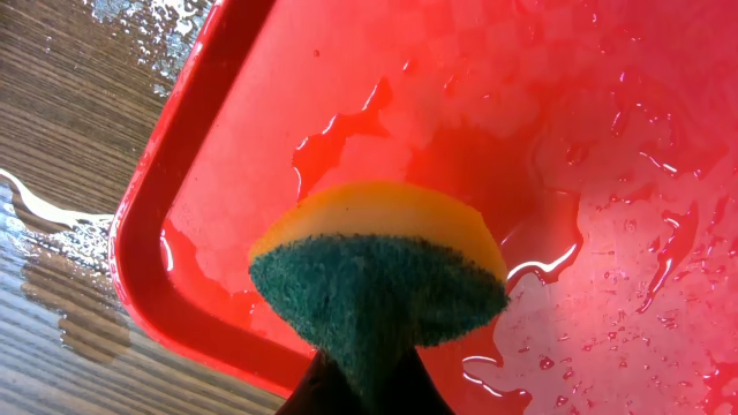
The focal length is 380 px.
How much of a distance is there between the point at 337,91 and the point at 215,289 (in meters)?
0.10

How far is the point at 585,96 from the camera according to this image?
166 millimetres

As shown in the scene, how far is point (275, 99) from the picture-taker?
153 mm

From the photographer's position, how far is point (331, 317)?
0.241 ft

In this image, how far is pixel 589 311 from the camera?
0.20m

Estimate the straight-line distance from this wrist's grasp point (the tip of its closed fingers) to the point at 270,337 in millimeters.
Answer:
101

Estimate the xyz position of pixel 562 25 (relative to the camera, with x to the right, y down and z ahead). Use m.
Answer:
(0.082, -0.077, 0.157)

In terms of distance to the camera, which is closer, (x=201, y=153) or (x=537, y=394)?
(x=201, y=153)

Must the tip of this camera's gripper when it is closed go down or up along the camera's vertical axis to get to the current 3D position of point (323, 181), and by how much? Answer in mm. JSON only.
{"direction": "up", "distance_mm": 45}

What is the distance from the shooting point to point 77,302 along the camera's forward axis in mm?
168

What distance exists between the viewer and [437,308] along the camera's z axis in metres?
0.08

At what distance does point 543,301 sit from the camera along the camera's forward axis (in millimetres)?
192

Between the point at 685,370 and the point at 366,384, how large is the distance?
24.6 centimetres

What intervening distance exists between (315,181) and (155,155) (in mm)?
62

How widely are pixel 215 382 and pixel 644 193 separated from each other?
0.763ft

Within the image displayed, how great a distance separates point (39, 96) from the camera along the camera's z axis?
0.14 m

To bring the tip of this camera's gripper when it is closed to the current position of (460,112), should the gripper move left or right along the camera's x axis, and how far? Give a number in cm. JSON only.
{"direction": "right", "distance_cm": 4.1}

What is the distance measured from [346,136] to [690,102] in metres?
0.16

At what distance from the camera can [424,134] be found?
0.535 ft

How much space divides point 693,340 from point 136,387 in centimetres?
29.9

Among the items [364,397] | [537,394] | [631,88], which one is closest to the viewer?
[364,397]

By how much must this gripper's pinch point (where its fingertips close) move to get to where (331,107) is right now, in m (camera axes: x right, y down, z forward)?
(-0.015, -0.076, 0.061)

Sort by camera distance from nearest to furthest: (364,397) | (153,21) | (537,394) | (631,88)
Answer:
(364,397)
(153,21)
(631,88)
(537,394)

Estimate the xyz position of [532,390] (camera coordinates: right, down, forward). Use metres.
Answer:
(0.091, 0.101, 0.206)

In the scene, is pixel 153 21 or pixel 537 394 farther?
pixel 537 394

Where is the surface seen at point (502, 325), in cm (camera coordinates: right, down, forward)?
(6.9, 6.0, 19.3)

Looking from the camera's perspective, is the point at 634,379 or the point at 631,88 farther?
the point at 634,379
